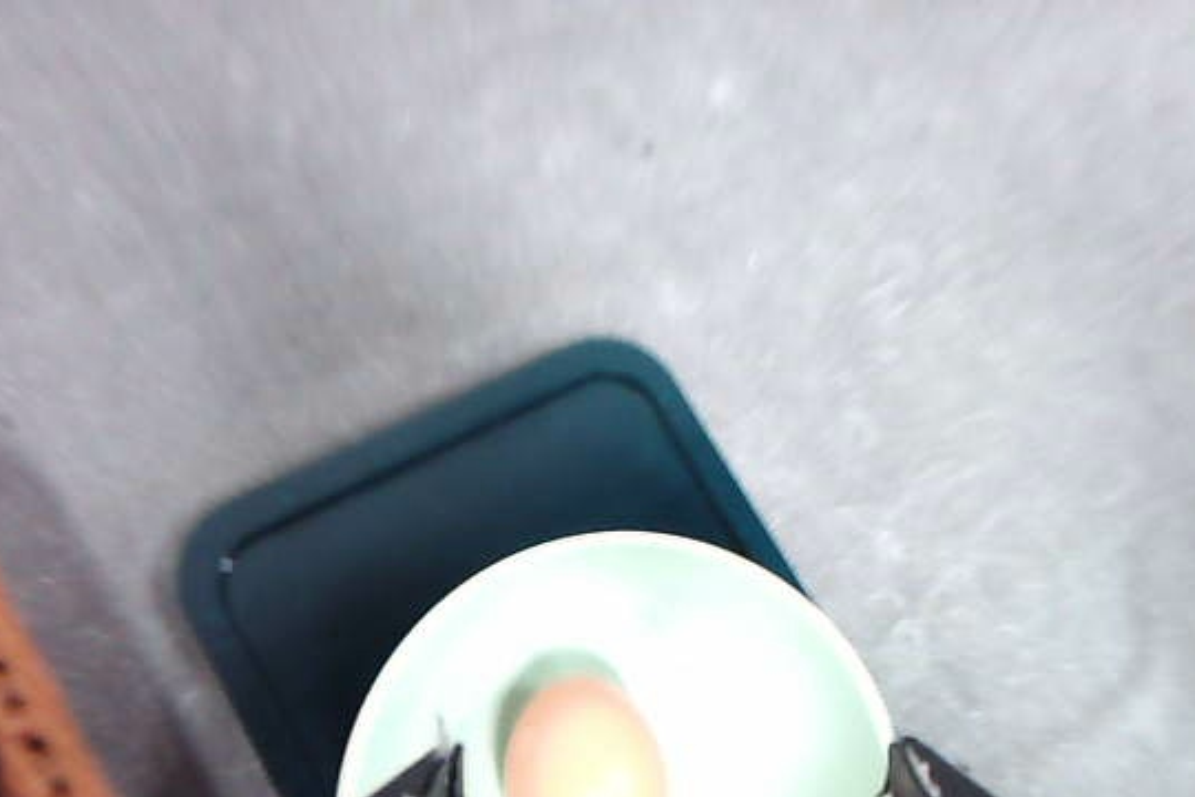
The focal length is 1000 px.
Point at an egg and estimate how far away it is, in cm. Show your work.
Location: (585, 784)
Opposite edges: (505, 792), (664, 792)
Size in pixels = 664 - 505 = 159 px
True size: about 4.4 cm
Distance from the camera = focal length * true size / size in pixels = 1000 * 4.4 / 159 = 27.7 cm
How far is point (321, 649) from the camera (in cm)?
29.6
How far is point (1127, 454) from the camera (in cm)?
36.7
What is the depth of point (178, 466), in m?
0.307
